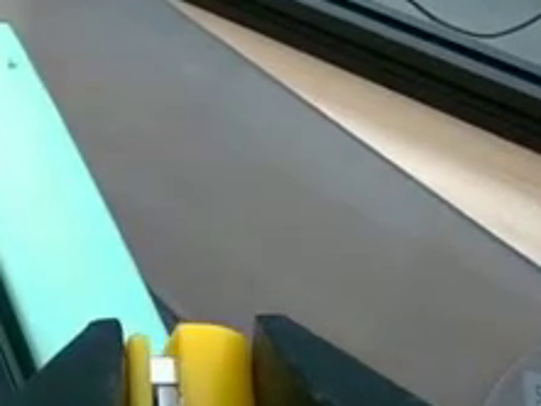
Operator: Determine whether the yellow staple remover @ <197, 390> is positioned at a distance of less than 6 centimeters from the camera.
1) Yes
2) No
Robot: 2) No
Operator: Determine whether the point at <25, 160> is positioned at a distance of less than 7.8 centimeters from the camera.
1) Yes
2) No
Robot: 2) No
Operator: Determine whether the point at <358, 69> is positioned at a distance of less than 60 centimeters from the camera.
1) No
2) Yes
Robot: 2) Yes
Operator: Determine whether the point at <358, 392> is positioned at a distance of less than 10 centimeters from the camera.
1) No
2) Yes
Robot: 2) Yes
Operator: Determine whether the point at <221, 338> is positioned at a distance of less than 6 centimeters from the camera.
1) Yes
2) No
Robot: 2) No
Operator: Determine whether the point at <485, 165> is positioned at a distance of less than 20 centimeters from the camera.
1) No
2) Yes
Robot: 1) No
